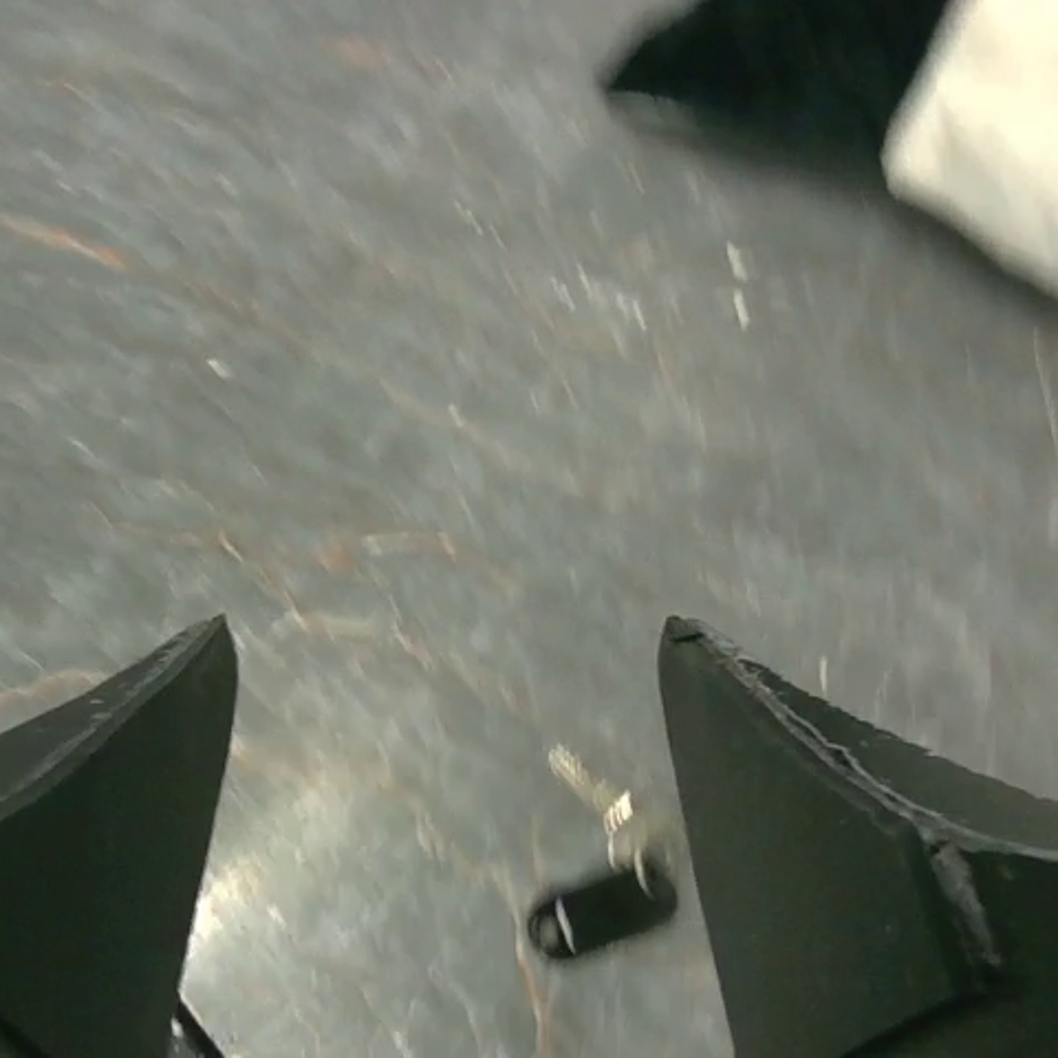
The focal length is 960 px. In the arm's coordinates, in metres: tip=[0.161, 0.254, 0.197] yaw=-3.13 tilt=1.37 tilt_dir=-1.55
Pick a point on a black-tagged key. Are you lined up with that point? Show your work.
Black-tagged key: at (587, 915)
Spot straight below the gripper: (499, 844)
Gap right in the picture ≈ 0.028 m
Gap up in the picture ≈ -0.022 m
Picture right, in the arm's axes = (cos(yaw), sin(yaw)) = (cos(-3.13), sin(-3.13)) = (-1.000, -0.012)
Picture up, in the arm's axes = (-sin(yaw), cos(yaw)) = (0.012, -1.000)
Move = gap right · picture right + gap up · picture up = 0.028 · (-1.000, -0.012) + (-0.022) · (0.012, -1.000) = (-0.028, 0.022) m
New position = tip + move = (0.161, 0.254) + (-0.028, 0.022) = (0.133, 0.276) m
Length of the move = √((-0.028)² + 0.022²) = 0.036 m
Lined up (within 0.02 m)? 0.036 ≥ 0.02, so no
